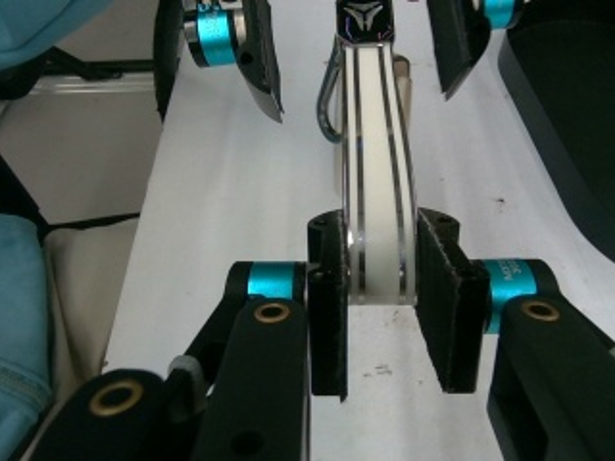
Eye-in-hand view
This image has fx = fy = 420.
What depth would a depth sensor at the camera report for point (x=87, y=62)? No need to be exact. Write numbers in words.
one hundred thirty-five centimetres
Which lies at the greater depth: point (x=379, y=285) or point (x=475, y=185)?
point (x=475, y=185)
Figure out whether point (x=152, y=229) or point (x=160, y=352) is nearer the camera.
point (x=160, y=352)
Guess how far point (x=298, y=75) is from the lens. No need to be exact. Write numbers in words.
thirty-eight centimetres
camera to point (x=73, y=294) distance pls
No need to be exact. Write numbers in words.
forty centimetres
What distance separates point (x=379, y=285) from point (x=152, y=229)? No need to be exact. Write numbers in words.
twenty-five centimetres
